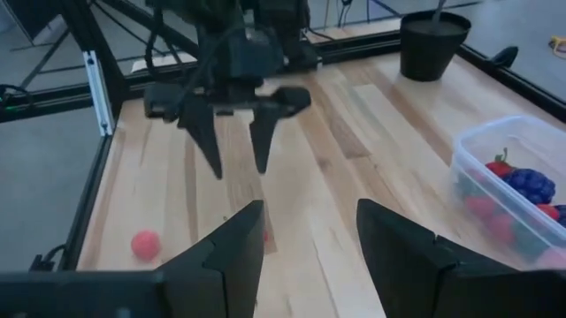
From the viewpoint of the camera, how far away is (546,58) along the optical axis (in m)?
2.290

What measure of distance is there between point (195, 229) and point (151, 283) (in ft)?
1.135

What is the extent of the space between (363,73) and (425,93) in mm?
133

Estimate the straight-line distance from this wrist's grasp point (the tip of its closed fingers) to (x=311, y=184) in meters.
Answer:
0.293

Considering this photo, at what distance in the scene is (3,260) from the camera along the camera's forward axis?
1.125ft

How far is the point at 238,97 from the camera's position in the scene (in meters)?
0.310

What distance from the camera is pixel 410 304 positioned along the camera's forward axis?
0.069 m

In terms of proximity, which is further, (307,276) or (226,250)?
(307,276)

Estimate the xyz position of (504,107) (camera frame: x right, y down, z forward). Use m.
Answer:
(0.383, -0.093, 0.495)

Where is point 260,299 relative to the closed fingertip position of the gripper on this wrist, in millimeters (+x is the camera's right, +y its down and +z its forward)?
(-35, 125, 186)

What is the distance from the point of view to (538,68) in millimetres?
2207

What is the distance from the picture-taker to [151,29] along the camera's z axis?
0.506 m

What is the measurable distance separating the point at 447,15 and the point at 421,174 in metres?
0.352

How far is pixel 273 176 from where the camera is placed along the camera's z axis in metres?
0.415

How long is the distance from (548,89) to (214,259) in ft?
2.171

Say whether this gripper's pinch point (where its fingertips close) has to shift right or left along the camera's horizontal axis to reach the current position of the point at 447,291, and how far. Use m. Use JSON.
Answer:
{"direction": "right", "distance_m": 0.021}

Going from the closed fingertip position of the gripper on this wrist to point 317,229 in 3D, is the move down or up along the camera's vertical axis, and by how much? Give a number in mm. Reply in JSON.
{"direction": "down", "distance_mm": 65}

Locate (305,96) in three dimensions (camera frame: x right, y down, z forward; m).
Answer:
(0.026, -0.078, 0.349)

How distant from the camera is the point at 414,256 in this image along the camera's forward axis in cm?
6.7

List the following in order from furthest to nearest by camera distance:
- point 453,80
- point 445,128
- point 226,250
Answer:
1. point 453,80
2. point 445,128
3. point 226,250

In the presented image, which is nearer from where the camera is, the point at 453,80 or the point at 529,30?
the point at 453,80

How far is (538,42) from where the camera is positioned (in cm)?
248.7

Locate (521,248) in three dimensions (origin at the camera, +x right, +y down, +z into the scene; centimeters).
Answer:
(24.6, 9.1, 29.5)

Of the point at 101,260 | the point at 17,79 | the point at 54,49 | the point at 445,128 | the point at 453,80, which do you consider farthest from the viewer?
the point at 54,49

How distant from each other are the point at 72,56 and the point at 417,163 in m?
3.526

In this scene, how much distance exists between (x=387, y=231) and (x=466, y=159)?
0.921 ft

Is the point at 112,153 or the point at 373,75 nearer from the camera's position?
the point at 112,153
